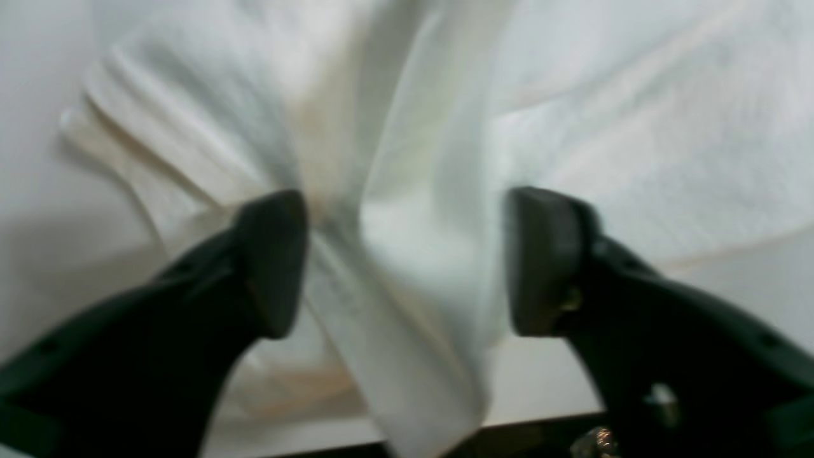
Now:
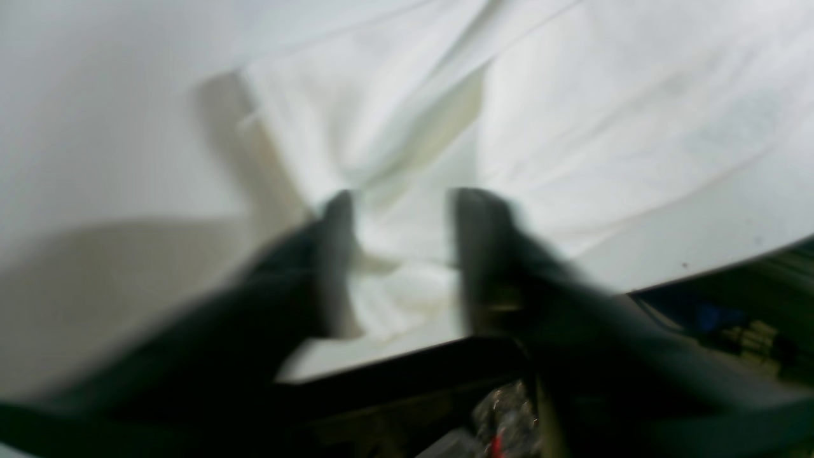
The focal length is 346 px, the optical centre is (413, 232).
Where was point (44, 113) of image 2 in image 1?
[45, 170]
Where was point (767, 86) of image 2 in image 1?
out of view
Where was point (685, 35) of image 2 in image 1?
out of view
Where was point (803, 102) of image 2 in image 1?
out of view
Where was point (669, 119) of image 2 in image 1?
out of view
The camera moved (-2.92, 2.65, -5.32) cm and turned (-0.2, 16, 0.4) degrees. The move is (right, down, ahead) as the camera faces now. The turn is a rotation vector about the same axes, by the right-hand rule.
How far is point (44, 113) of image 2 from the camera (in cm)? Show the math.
In image 1: (45, 170)
Lens distortion: too large to triangulate
Estimated depth ~ 14.9 cm
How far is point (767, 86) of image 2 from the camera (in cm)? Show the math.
In image 1: out of view, so can't triangulate
Estimated depth ~ 19.6 cm
